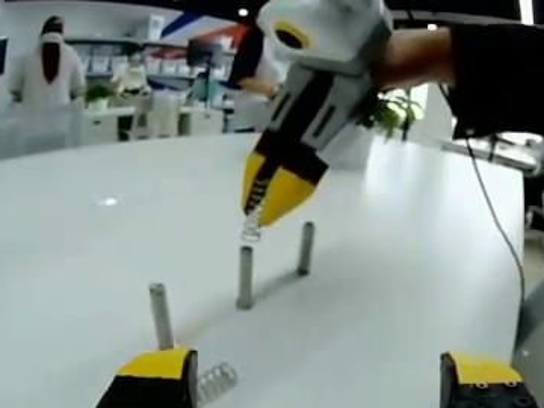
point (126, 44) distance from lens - 4.01 metres
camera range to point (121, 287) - 0.28 metres
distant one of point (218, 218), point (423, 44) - point (218, 218)
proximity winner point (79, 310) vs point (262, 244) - point (79, 310)
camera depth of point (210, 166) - 0.81 metres
